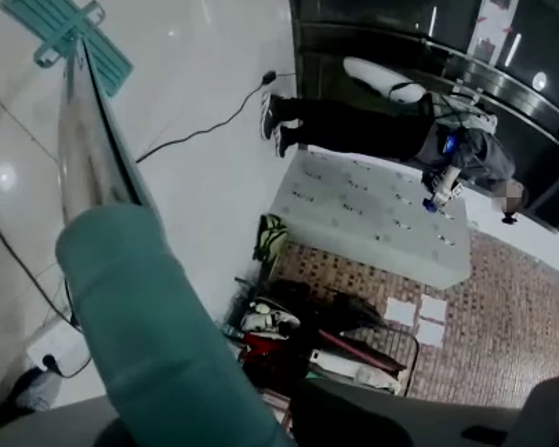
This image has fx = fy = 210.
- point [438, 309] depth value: 1.65 m
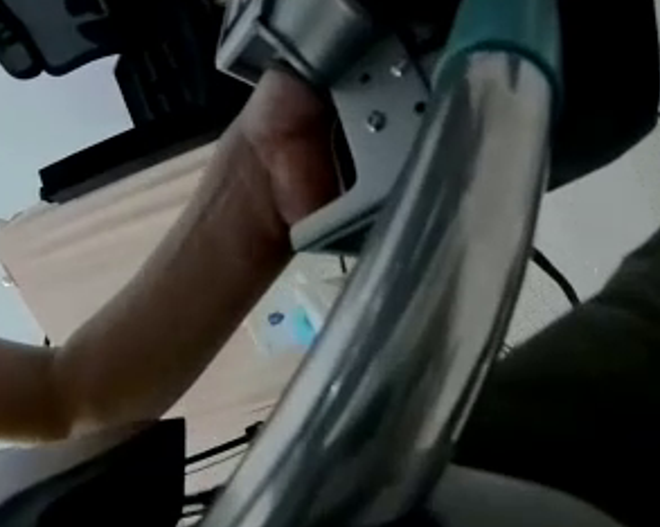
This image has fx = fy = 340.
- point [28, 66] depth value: 0.87 m
